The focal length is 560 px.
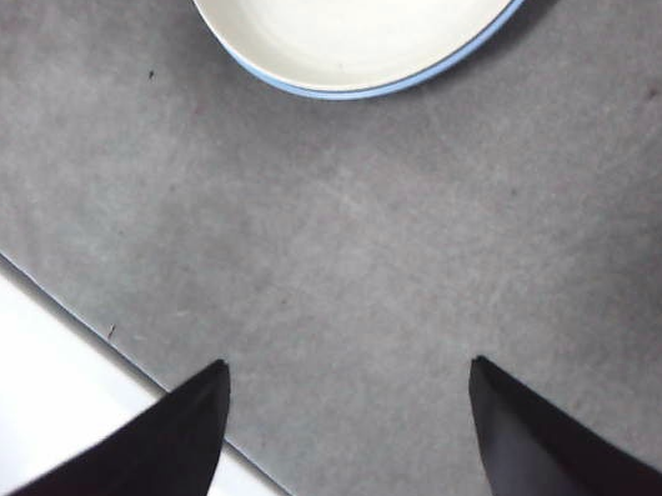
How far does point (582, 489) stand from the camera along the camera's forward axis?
0.242 ft

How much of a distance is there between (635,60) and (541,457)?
0.231 metres

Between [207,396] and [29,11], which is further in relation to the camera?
[29,11]

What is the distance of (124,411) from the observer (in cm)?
33.4

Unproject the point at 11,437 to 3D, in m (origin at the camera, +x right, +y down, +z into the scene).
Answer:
(-0.200, 0.119, 0.362)

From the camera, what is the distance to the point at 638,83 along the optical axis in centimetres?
25.1

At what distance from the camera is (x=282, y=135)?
317 millimetres

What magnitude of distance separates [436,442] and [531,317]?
7.5cm

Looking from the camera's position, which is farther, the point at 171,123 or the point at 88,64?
the point at 88,64

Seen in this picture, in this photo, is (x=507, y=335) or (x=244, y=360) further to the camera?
(x=244, y=360)

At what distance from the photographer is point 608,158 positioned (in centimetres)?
25.3

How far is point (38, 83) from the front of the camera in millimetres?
387

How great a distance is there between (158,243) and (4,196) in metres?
0.130

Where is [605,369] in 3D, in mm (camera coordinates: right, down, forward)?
(121, 53, 246)

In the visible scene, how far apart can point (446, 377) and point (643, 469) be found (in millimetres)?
196

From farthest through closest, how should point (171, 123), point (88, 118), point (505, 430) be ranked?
point (88, 118)
point (171, 123)
point (505, 430)

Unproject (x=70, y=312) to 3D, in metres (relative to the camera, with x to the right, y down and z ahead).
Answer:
(-0.162, 0.041, 0.359)

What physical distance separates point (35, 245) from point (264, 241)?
0.543 feet

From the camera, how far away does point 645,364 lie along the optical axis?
24.1 centimetres

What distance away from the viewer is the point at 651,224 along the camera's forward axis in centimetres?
24.4

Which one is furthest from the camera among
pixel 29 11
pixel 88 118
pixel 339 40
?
pixel 29 11

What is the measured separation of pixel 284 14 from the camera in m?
0.319

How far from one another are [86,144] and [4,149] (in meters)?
0.071
